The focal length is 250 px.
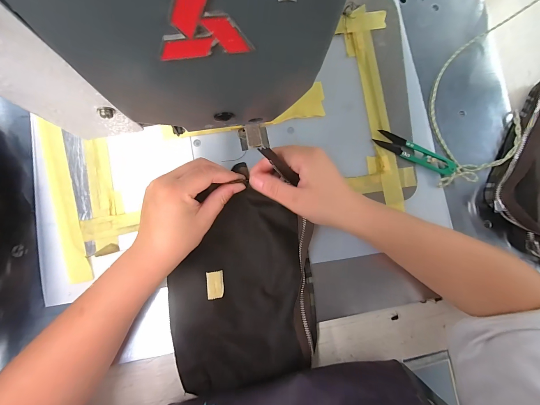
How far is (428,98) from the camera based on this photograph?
327mm

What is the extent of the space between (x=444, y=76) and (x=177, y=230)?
1.271ft

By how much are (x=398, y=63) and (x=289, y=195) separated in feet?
0.828

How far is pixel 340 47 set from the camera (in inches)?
12.55

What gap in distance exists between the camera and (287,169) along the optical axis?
243 millimetres

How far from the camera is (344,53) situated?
31.9 centimetres

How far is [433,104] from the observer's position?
1.071 ft

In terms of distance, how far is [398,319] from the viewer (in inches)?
12.15

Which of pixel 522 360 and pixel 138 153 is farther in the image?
pixel 138 153

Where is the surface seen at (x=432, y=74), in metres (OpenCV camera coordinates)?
(0.217, -0.171, 0.330)

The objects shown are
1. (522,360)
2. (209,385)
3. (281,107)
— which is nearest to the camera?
(281,107)

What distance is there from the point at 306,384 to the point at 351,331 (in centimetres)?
9.6

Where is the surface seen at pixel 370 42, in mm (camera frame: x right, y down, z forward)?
(131, -209, 323)

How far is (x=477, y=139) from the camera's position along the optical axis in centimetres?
32.5

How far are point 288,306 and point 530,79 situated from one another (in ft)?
1.539

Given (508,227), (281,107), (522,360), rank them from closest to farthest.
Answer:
(281,107) < (522,360) < (508,227)

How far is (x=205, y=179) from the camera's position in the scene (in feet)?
0.735

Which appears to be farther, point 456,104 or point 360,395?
point 456,104

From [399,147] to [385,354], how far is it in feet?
0.847

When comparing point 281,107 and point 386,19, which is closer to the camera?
point 281,107

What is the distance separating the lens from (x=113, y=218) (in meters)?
0.280

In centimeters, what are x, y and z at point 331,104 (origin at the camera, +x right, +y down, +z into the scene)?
(7.9, -12.5, 31.5)

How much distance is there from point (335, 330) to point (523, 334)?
17.1 centimetres
